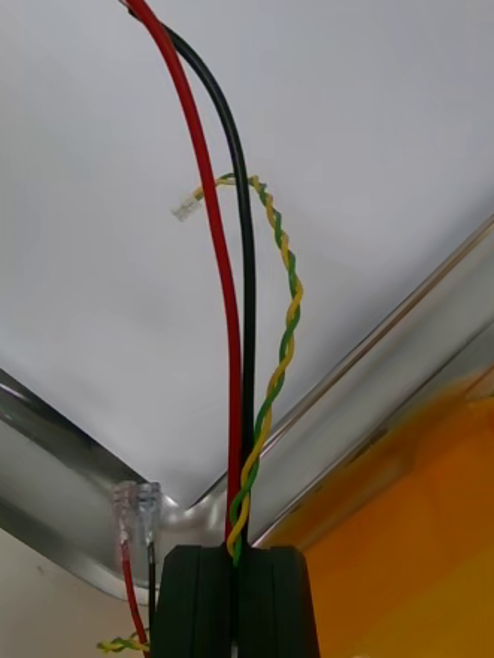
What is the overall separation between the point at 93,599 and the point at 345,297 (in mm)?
170

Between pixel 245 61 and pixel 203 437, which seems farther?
pixel 203 437

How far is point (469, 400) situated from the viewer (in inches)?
7.91

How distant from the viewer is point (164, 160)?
174 mm

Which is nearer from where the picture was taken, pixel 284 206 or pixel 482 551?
pixel 482 551

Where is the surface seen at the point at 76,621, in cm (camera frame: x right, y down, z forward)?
(-7.3, 12.5, 26.2)

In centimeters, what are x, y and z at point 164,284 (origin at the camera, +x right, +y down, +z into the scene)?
(-2.7, -1.5, 19.1)

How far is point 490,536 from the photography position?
153 mm

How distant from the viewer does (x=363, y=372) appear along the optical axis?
188 mm

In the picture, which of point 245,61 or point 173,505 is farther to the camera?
point 173,505

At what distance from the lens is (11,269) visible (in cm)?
19.3

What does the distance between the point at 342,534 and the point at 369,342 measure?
2.66 inches

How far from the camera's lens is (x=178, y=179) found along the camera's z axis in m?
0.176

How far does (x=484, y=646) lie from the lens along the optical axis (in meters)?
0.251

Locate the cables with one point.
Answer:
[248, 323]

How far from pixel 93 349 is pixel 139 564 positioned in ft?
0.248

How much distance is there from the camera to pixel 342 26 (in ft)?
0.510
